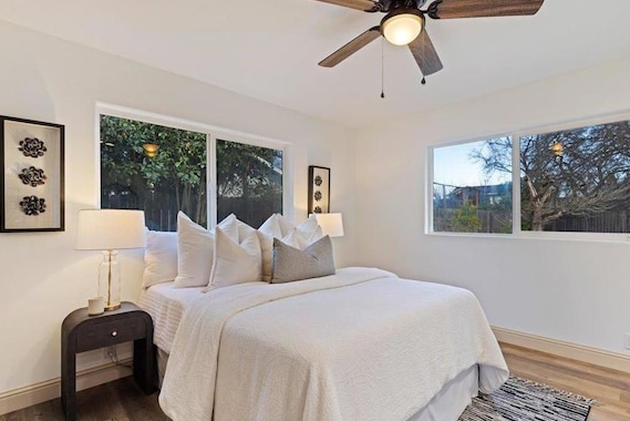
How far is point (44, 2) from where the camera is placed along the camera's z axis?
204cm

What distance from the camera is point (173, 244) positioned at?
2.69m

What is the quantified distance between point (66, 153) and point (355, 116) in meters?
2.96

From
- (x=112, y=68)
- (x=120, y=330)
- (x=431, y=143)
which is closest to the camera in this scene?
(x=120, y=330)

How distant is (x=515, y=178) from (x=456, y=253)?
3.16ft

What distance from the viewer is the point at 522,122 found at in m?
3.11

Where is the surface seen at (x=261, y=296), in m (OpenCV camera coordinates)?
(-0.30, 0.49, 1.87)

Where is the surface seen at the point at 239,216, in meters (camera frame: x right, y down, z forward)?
(-0.80, 0.07, 3.53)

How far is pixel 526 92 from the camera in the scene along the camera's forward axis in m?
3.07

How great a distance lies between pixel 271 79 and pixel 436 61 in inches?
60.9

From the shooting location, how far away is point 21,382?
2.19m

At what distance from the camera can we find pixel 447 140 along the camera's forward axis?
3654 mm

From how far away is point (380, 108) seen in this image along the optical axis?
3.79 metres

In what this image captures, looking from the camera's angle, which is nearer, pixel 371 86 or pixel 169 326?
pixel 169 326

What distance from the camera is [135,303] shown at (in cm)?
263

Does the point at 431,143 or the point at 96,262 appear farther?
the point at 431,143

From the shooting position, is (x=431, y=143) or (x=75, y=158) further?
(x=431, y=143)

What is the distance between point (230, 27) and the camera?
224cm

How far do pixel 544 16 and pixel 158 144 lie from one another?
308 cm

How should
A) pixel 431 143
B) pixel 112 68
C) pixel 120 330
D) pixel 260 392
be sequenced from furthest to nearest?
pixel 431 143
pixel 112 68
pixel 120 330
pixel 260 392

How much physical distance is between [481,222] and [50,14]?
3.94 meters

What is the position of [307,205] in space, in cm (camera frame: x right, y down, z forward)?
(-9, -6, 401)

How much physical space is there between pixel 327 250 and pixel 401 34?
5.34ft
